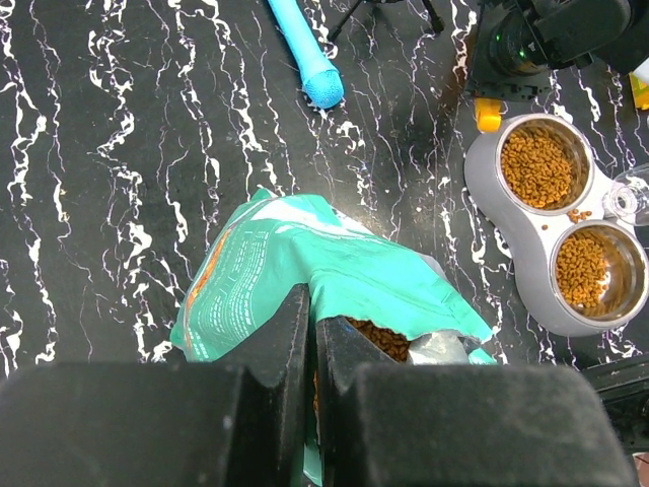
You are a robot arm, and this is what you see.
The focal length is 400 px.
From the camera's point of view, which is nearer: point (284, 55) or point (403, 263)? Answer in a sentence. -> Between point (403, 263) and point (284, 55), the nearer to the camera turns out to be point (403, 263).
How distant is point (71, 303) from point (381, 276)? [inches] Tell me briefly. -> The straight-line distance between point (381, 276) and point (71, 303) is 18.2 inches.
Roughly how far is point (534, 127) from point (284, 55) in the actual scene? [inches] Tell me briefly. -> The distance separating point (534, 127) and point (284, 55) is roughly 13.8 inches.
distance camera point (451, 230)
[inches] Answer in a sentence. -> In this image, the depth of point (451, 230) is roughly 21.0 inches.
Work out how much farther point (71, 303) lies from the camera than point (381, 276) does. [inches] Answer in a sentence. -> How much farther point (71, 303) is than point (381, 276) from the camera: 12.8 inches.
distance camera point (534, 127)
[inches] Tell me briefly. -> The depth of point (534, 127) is 20.7 inches.
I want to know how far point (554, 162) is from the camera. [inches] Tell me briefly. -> The scene depth at point (554, 162) is 20.3 inches.
